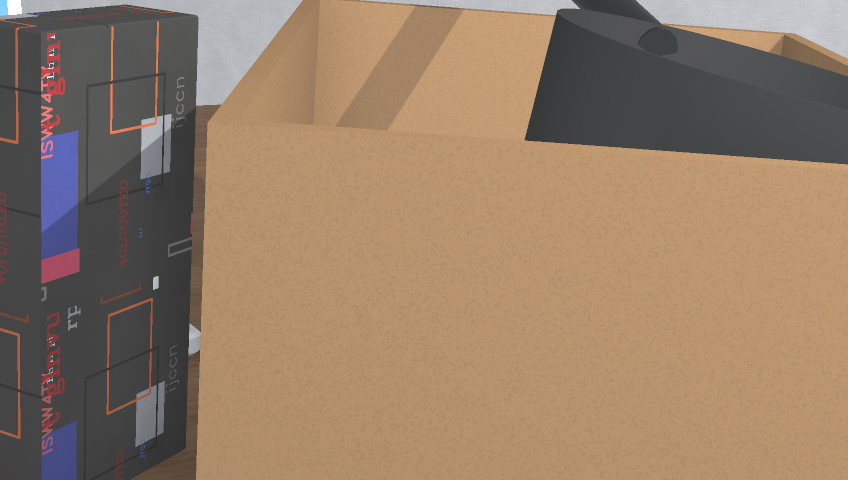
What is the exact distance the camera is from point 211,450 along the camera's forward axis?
1.529 feet

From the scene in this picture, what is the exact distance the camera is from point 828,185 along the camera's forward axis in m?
0.441

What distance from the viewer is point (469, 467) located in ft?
1.537

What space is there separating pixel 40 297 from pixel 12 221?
29 mm

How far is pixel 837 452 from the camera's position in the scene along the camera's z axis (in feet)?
1.534

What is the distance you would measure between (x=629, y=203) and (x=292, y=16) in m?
0.326

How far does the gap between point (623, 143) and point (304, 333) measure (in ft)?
0.446

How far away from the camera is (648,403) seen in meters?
0.462

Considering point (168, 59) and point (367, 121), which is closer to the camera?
point (168, 59)

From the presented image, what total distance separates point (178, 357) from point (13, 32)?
16.5 centimetres

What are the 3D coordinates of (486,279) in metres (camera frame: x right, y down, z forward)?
(0.021, 0.013, 0.450)

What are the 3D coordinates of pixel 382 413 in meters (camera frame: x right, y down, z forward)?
(-0.014, 0.060, 0.463)

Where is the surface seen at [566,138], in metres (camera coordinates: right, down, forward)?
(0.054, -0.039, 0.513)

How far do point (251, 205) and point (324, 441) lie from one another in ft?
0.286

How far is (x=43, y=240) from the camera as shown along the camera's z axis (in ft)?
1.588

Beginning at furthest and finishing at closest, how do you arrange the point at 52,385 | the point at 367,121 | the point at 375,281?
the point at 367,121, the point at 52,385, the point at 375,281

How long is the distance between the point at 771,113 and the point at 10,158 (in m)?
0.269

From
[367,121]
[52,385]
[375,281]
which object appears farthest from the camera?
[367,121]

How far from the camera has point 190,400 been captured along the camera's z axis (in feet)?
2.109

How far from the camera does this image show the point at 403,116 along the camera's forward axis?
32.69 inches

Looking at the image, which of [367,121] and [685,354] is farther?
[367,121]

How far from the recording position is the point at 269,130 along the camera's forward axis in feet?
1.428

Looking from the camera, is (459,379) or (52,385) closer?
(459,379)
